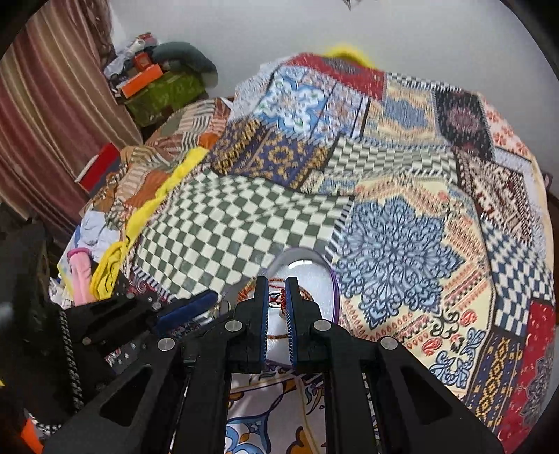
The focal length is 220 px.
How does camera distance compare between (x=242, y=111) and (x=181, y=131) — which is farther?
(x=181, y=131)

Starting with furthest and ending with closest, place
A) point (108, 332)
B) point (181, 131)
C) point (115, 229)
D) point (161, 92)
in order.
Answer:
point (161, 92) → point (181, 131) → point (115, 229) → point (108, 332)

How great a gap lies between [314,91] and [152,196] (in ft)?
1.66

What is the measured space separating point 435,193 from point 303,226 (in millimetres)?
162

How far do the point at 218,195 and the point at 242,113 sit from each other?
9.50 inches

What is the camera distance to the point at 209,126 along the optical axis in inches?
30.16

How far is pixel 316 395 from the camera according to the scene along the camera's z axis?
0.404ft

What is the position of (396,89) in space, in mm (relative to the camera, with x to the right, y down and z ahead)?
(320, -366, 401)

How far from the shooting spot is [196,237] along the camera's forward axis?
244 millimetres

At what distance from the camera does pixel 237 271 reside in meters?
0.22

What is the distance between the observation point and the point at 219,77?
1238 millimetres

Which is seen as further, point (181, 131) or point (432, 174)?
point (181, 131)

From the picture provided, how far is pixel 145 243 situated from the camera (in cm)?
26.9

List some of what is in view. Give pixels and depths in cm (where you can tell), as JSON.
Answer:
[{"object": "box", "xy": [334, 279], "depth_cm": 15.6}, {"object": "red cord", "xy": [284, 301]}]

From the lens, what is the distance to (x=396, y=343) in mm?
61

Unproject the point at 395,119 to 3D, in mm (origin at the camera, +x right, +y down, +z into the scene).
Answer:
(261, -238, 360)

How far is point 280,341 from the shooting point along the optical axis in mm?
152

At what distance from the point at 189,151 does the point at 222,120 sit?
391mm
